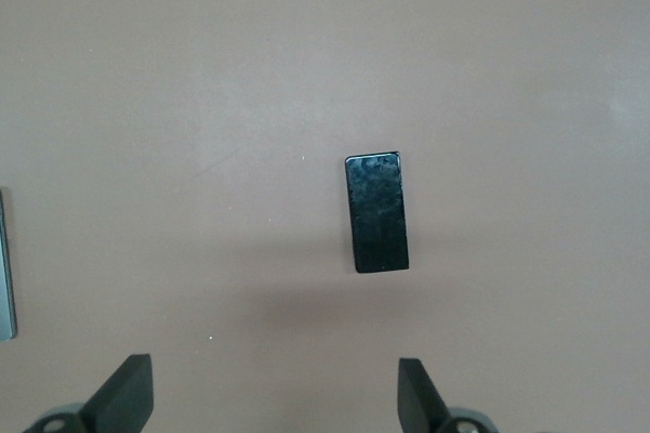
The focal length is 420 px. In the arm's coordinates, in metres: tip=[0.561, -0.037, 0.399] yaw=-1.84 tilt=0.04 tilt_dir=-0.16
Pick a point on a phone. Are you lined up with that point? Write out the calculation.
Phone: pixel (374, 178)
Going straight down, the gripper lands at: (297, 235)
Offset right in the picture ~ 0.103 m
Offset up in the picture ~ 0.076 m
Picture right, in the arm's axes = (cos(yaw), sin(yaw)) = (cos(-1.84), sin(-1.84)) = (-0.266, -0.964)
Picture up, in the arm's axes = (-sin(yaw), cos(yaw)) = (0.964, -0.266)
Move = offset right * picture right + offset up * picture up = 0.103 * (-0.266, -0.964) + 0.076 * (0.964, -0.266) = (0.046, -0.120) m
New position = tip + move = (0.561, -0.037) + (0.046, -0.120) = (0.607, -0.157) m
Distance to move = sqrt(0.046**2 + (-0.120)**2) = 0.129 m
Lined up (within 0.02 m)? 0.129 >= 0.02, so no
